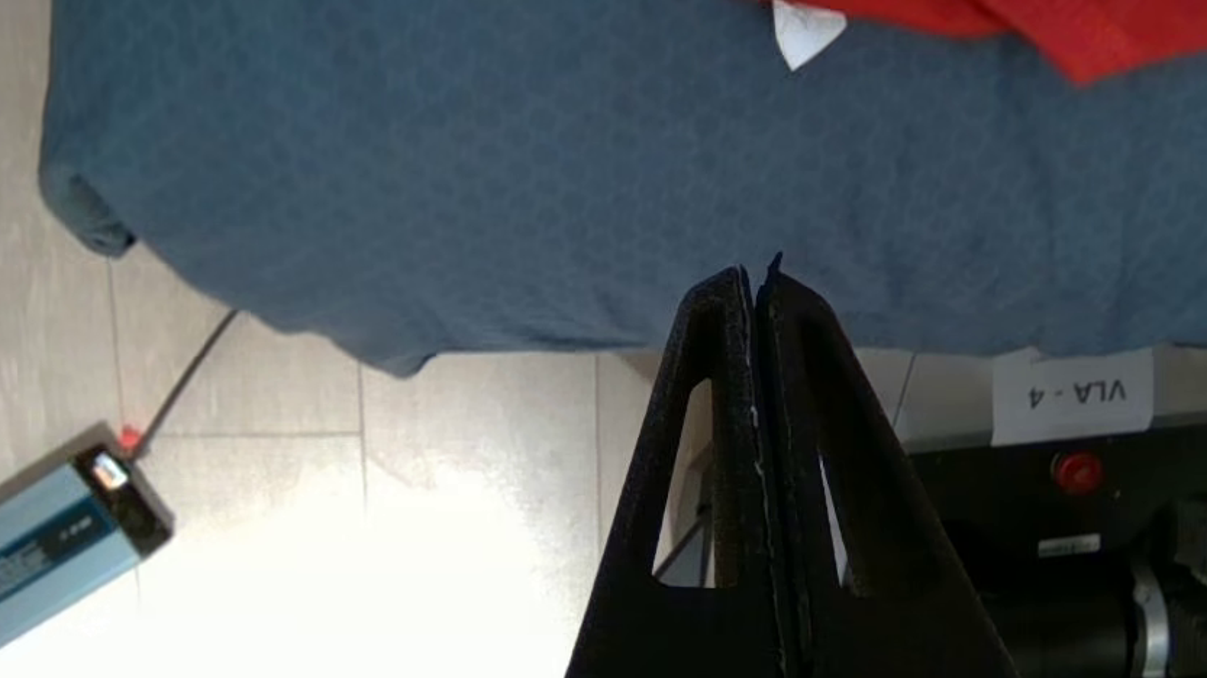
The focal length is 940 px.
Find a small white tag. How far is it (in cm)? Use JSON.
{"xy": [1057, 396], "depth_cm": 57.1}
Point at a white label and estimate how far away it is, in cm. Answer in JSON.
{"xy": [1077, 543], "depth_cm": 59.5}
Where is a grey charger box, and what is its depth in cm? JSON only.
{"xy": [71, 522], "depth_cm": 80.5}
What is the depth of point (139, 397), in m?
0.798
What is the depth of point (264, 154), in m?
0.231
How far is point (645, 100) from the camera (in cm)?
21.9
